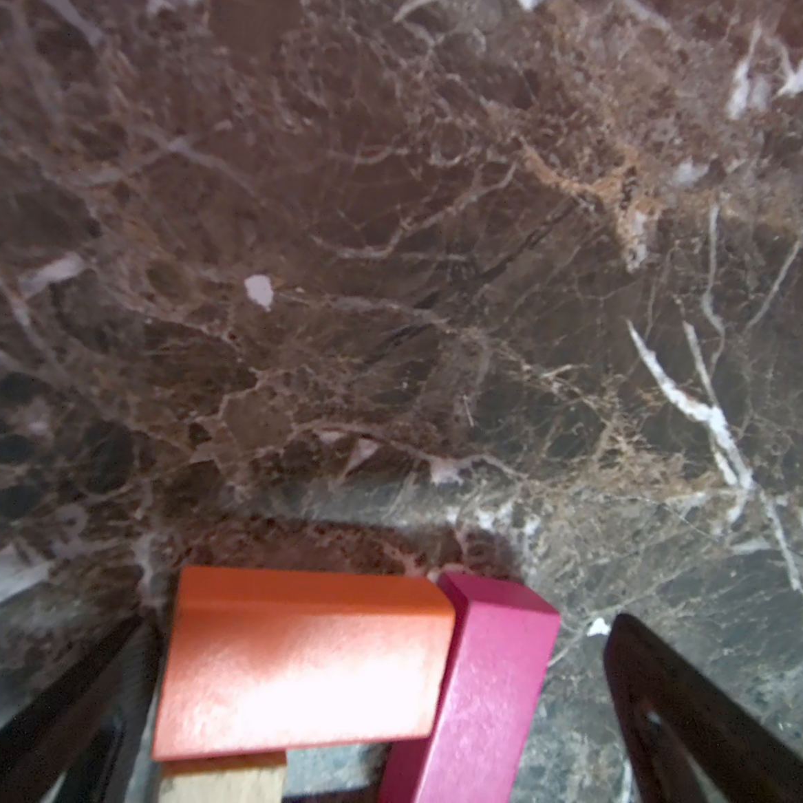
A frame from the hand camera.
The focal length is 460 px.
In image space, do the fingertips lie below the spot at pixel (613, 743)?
no
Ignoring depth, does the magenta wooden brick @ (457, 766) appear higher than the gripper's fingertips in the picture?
no
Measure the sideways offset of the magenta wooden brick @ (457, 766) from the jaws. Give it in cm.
right: 1.9
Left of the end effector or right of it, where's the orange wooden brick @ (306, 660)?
left
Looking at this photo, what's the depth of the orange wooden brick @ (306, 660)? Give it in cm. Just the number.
9.4
